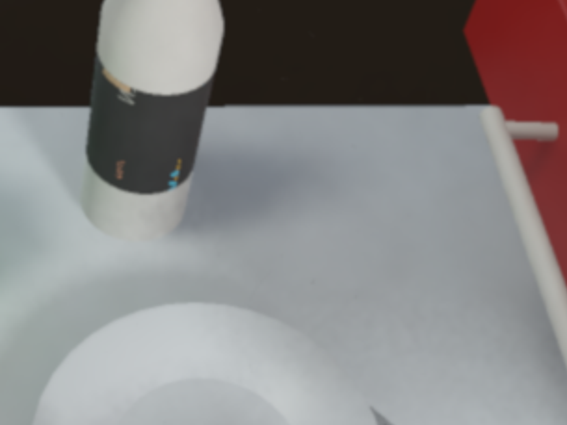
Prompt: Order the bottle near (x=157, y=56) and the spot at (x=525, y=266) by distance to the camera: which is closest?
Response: the bottle near (x=157, y=56)

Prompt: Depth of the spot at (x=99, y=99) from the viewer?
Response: 625 mm

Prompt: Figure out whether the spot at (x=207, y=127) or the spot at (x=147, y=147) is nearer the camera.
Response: the spot at (x=147, y=147)

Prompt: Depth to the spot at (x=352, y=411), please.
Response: 622 mm

